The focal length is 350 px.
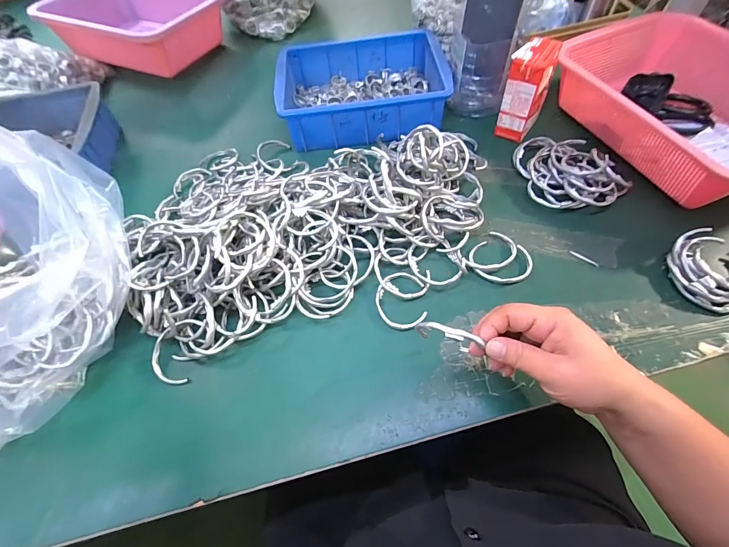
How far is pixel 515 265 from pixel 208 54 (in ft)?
2.308

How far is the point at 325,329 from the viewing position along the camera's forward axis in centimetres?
38.0

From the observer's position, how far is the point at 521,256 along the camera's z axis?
0.404 metres

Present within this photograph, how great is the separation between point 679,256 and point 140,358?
22.69 inches

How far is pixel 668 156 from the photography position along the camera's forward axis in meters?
0.396

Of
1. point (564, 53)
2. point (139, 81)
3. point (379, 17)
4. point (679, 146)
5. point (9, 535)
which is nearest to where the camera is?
point (9, 535)

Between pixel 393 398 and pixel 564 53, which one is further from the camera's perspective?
pixel 564 53

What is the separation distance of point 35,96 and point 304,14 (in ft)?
1.602

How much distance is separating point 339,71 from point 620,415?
0.594m

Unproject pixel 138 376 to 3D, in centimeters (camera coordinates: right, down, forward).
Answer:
(-23.2, 10.6, 36.4)

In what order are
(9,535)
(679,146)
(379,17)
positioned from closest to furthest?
(9,535) → (679,146) → (379,17)

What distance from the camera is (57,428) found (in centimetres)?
34.5

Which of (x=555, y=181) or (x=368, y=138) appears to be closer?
(x=555, y=181)

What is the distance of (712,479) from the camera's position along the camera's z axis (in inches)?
9.51

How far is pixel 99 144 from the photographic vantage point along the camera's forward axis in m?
0.519

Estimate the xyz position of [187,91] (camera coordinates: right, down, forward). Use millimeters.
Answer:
(-326, -335, 652)

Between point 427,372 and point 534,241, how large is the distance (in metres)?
0.204

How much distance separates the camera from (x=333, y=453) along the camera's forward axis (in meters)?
0.317

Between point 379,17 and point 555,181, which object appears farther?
point 379,17

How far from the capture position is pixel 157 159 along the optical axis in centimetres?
55.1

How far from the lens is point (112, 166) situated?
542 mm

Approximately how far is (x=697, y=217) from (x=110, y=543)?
1.265 metres

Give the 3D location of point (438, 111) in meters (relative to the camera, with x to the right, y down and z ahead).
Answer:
(0.103, -0.225, 0.493)
